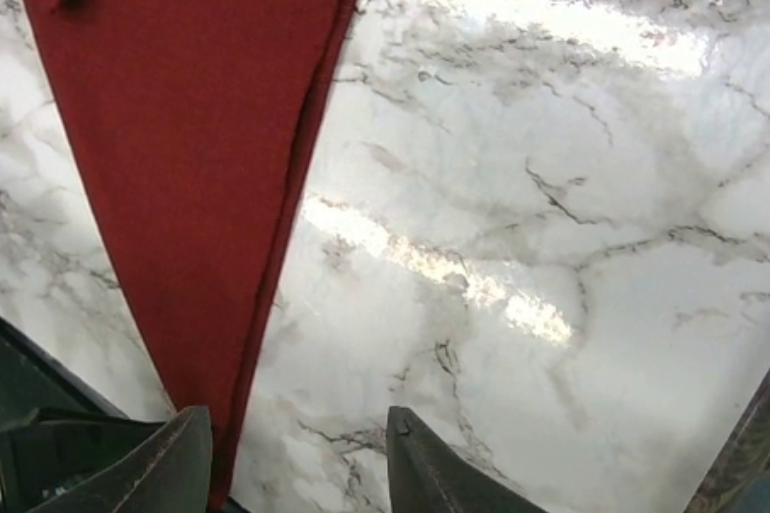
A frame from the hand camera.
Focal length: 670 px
the napkin at <182, 129> L/R: left
